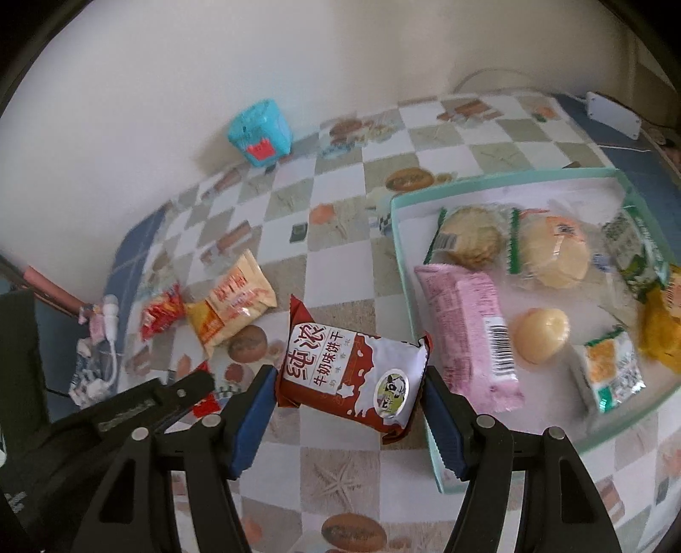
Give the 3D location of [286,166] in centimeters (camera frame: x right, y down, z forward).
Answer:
(-8.8, -20.1, 35.1)

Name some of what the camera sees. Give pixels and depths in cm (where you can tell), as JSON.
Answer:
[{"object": "red bag", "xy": [162, 313], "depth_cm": 27.4}, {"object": "white adapter", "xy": [613, 115]}, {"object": "brown-and-white milk biscuit pack", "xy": [351, 374], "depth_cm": 10.7}, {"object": "orange bag", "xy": [232, 302], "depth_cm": 23.2}, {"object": "pink pack", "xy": [468, 336], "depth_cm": 14.2}, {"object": "teal tray", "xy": [502, 181], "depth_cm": 19.2}]

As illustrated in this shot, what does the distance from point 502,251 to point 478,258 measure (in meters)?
0.020

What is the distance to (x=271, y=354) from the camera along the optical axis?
0.761ft

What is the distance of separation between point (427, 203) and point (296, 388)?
0.628 ft

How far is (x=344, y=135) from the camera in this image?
0.336 m

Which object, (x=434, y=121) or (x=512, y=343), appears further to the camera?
(x=434, y=121)

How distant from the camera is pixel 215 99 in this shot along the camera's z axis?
12.07 inches

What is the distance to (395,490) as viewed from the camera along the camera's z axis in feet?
0.496

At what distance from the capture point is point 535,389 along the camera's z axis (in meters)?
0.143

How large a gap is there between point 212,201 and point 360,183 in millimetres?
278

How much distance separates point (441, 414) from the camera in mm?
81

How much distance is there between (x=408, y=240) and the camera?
0.735ft

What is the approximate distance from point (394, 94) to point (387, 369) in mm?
429

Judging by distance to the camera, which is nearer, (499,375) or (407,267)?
(499,375)

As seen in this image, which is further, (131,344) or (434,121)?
(131,344)

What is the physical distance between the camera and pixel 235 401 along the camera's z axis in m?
0.081

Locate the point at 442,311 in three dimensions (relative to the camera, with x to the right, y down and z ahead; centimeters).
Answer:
(6.1, 0.7, 15.8)
